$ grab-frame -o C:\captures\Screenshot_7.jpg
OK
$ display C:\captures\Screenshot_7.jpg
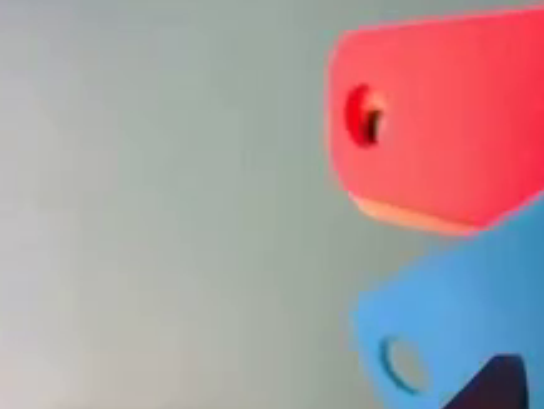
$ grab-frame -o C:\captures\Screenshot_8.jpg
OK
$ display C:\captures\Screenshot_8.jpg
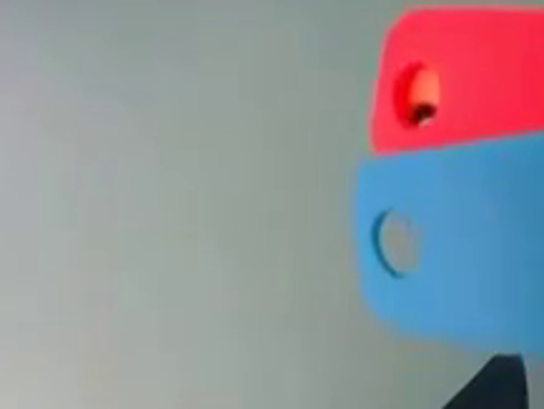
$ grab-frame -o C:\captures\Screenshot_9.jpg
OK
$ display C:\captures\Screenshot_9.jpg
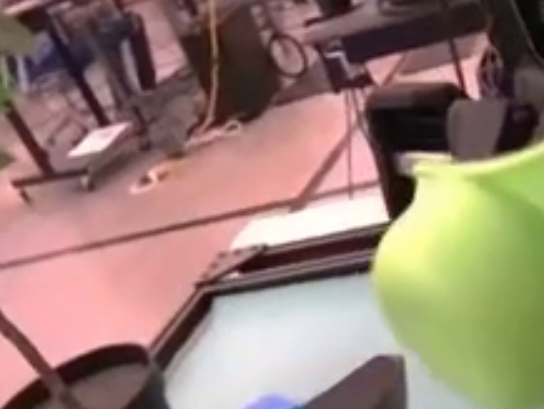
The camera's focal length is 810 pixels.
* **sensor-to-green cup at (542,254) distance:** 13.3 cm
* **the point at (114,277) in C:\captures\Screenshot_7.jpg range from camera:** 24.6 cm
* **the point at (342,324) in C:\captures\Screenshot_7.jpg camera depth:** 20.4 cm
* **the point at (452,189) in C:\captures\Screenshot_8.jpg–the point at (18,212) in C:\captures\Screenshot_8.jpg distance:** 17.5 cm
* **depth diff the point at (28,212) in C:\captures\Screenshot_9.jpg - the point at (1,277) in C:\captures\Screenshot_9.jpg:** 86.6 cm
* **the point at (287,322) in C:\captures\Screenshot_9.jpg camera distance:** 76.5 cm
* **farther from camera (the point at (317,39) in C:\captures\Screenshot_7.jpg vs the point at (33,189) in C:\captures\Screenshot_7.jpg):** the point at (33,189) in C:\captures\Screenshot_7.jpg
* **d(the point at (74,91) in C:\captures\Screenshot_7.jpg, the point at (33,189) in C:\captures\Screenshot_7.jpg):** 3.3 cm
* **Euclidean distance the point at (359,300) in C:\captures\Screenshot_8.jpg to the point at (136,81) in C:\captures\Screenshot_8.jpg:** 8.6 cm
